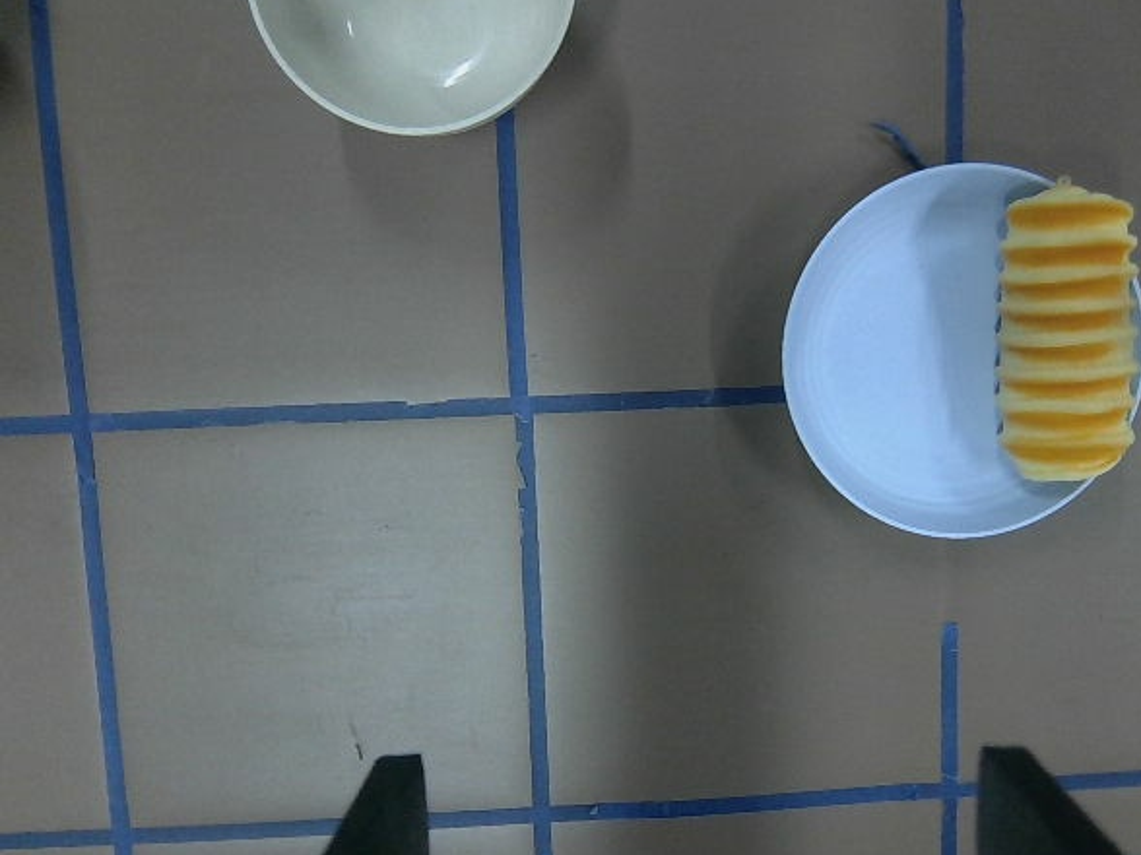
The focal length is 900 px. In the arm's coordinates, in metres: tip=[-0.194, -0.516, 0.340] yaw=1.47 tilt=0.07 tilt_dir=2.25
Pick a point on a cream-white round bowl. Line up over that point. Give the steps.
Cream-white round bowl: at (416, 57)
Going straight down, the gripper lands at: (622, 509)
Offset right in the image ≈ -0.103 m
Offset up in the image ≈ 0.245 m
Image right, in the arm's axes = (cos(yaw), sin(yaw)) = (cos(1.47), sin(1.47)) = (0.101, 0.995)
Image up, in the arm's axes = (-sin(yaw), cos(yaw)) = (-0.995, 0.101)
Move = offset right × image right + offset up × image up = -0.103 × (0.101, 0.995) + 0.245 × (-0.995, 0.101) = (-0.254, -0.078) m
Goal = tip + move = (-0.194, -0.516) + (-0.254, -0.078) = (-0.448, -0.594) m
Length of the move = √((-0.254)² + (-0.078)²) = 0.266 m
Lined up to begin with (within 0.02 m)? 0.266 ≥ 0.02, so no
